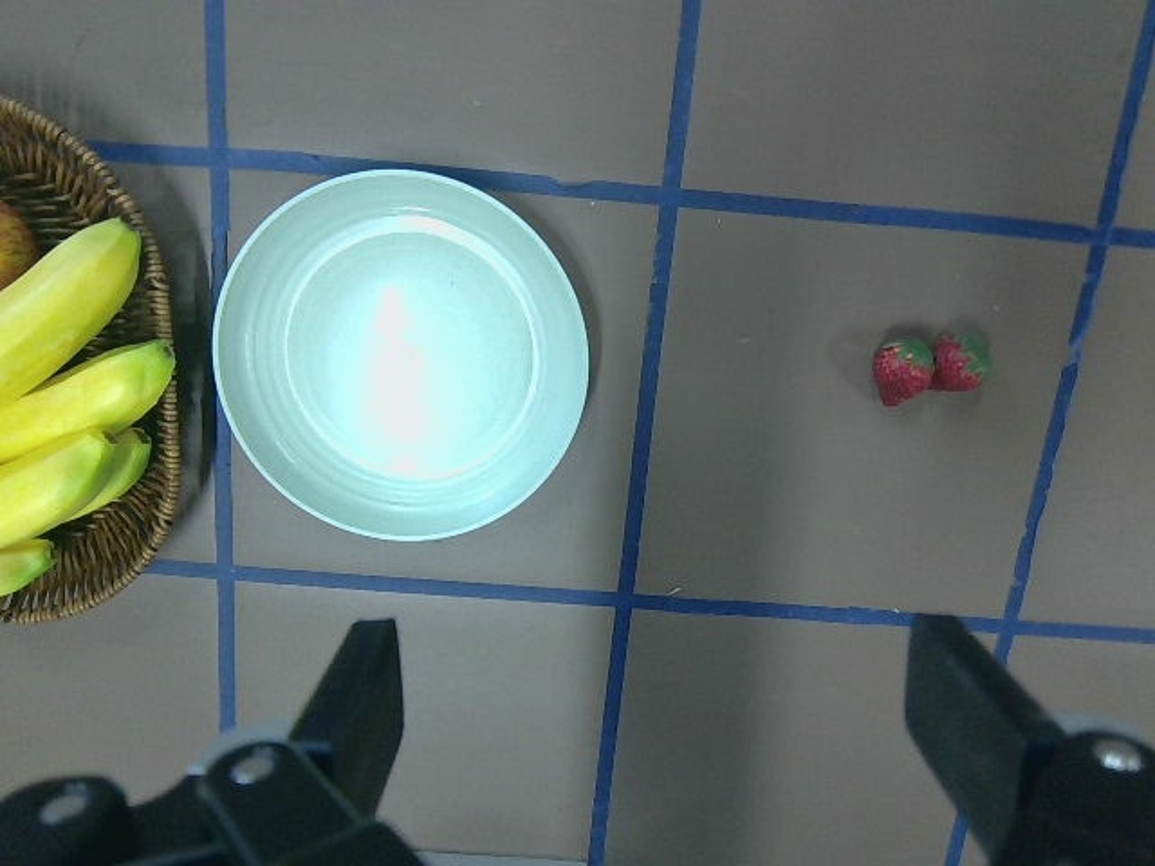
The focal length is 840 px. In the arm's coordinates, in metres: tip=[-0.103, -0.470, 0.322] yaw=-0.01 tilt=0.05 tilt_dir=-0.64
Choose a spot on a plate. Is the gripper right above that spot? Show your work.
Plate: at (403, 350)
Where the gripper would land: (602, 365)
Offset right in the picture ≈ -0.109 m
Offset up in the picture ≈ 0.012 m
Picture right, in the arm's axes = (cos(yaw), sin(yaw)) = (cos(-0.01), sin(-0.01)) = (1.000, -0.010)
Picture up, in the arm's axes = (-sin(yaw), cos(yaw)) = (0.010, 1.000)
Move = offset right * picture right + offset up * picture up = -0.109 * (1.000, -0.010) + 0.012 * (0.010, 1.000) = (-0.109, 0.013) m
Goal = tip + move = (-0.103, -0.470) + (-0.109, 0.013) = (-0.212, -0.457) m
Length of the move = sqrt((-0.109)^2 + 0.013^2) = 0.110 m
Lined up (within 0.02 m)? 0.110 >= 0.02, so no
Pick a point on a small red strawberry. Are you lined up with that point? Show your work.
Small red strawberry: at (905, 361)
Where the gripper would land: (602, 365)
Offset right in the picture ≈ 0.161 m
Offset up in the picture ≈ 0.003 m
Picture right, in the arm's axes = (cos(yaw), sin(yaw)) = (cos(-0.01), sin(-0.01)) = (1.000, -0.010)
Picture up, in the arm's axes = (-sin(yaw), cos(yaw)) = (0.010, 1.000)
Move = offset right * picture right + offset up * picture up = 0.161 * (1.000, -0.010) + 0.003 * (0.010, 1.000) = (0.161, 0.001) m
Goal = tip + move = (-0.103, -0.470) + (0.161, 0.001) = (0.058, -0.469) m
Length of the move = sqrt(0.161^2 + 0.001^2) = 0.161 m
Lined up (within 0.02 m)? 0.161 >= 0.02, so no
